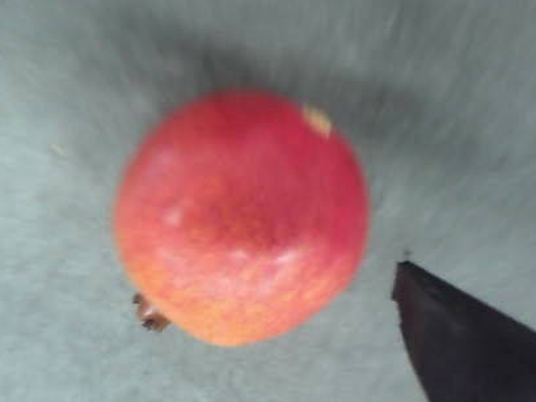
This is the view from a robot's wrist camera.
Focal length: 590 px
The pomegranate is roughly 7.7 centimetres across.
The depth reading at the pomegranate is 15.8 centimetres.
